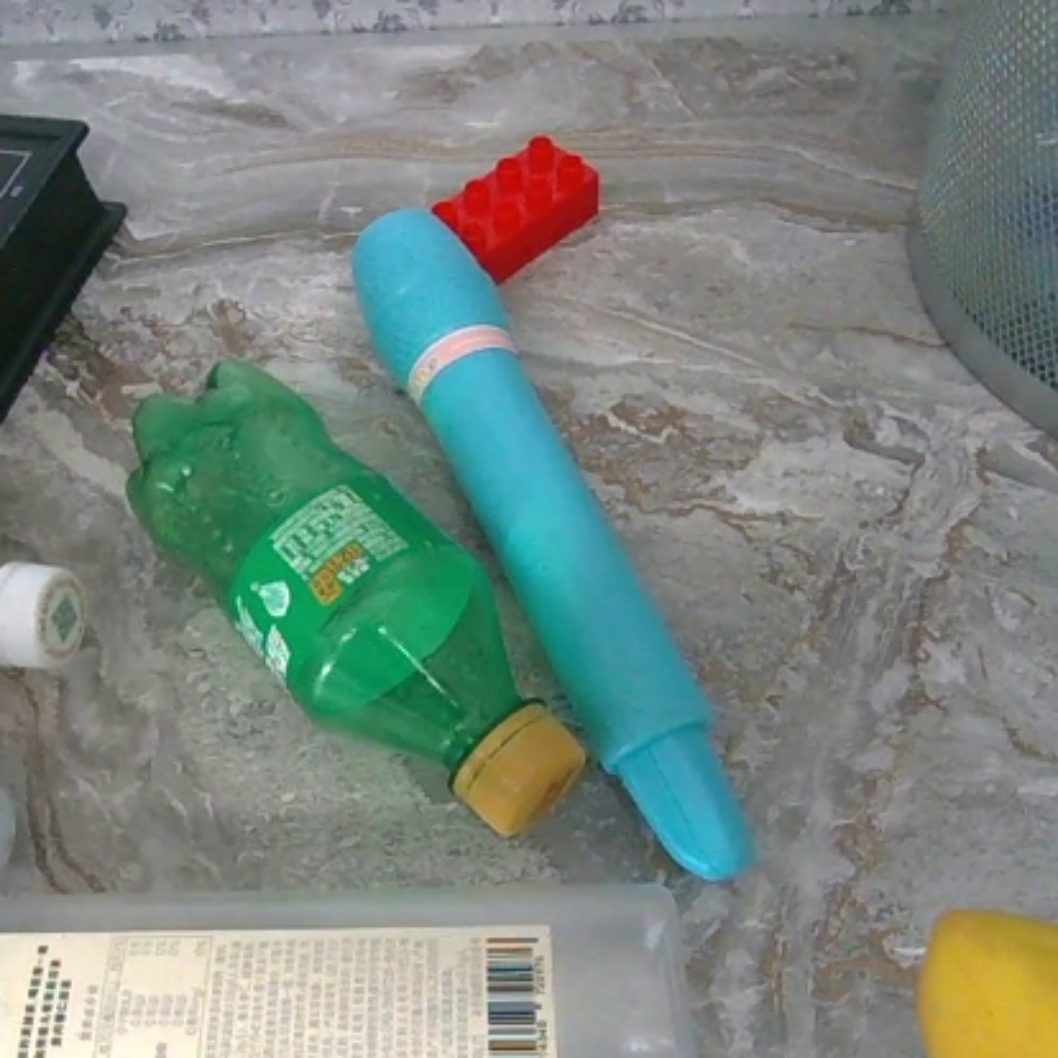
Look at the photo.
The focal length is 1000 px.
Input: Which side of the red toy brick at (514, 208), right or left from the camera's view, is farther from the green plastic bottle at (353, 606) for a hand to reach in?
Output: right
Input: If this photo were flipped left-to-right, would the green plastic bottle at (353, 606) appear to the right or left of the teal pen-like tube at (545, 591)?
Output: right
